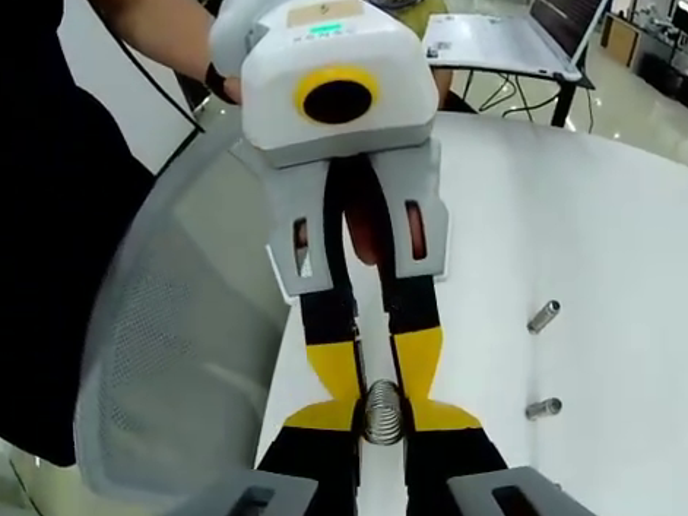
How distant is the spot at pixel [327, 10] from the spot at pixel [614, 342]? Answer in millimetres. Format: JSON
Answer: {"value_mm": 395}
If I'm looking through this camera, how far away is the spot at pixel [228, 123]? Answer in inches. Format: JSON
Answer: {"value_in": 12.6}
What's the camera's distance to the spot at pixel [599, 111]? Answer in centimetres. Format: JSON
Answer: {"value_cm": 171.6}
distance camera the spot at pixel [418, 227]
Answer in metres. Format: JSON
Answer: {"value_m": 0.130}
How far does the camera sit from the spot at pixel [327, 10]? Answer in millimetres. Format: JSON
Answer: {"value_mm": 78}
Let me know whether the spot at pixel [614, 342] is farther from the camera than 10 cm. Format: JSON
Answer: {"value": true}
